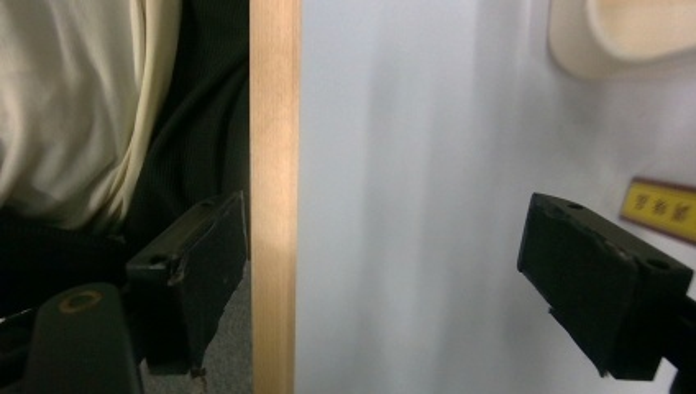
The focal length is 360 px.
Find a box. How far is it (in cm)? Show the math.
Pixel: (662, 210)
Opposite edges: (657, 230), (669, 182)
Apparent size = √((669 − 657)² + (230 − 182)²) = 49 px
Real size ≈ 2.3 cm
Distance from the camera = focal length × real size ÷ apparent size = 360 × 2.3 ÷ 49 = 16.9 cm
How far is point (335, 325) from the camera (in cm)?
21.0
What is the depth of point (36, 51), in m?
0.196
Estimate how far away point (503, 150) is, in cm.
18.5
